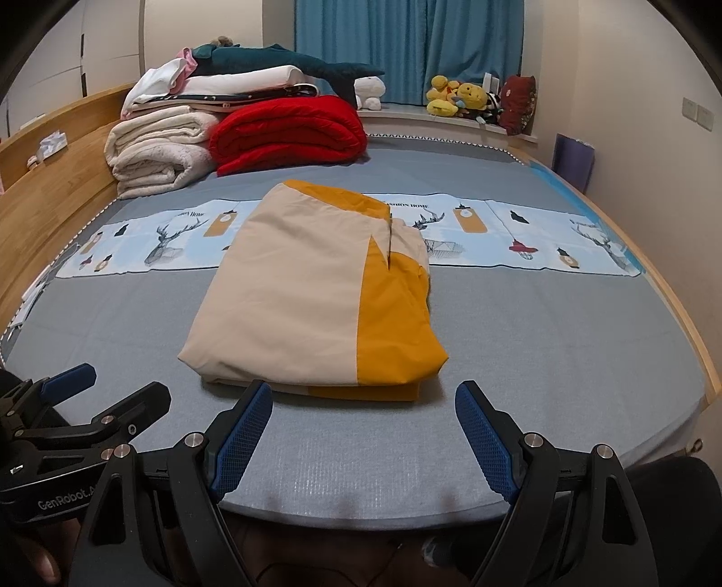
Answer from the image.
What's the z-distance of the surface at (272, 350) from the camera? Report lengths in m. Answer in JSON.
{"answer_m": 0.274}
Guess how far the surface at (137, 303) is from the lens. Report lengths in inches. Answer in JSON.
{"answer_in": 16.6}
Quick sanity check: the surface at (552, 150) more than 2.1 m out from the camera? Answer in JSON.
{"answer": false}
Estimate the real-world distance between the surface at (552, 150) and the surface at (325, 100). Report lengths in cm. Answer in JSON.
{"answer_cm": 119.3}
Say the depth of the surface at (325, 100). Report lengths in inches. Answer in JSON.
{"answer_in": 32.2}
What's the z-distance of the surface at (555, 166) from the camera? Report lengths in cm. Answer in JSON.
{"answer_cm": 104.1}
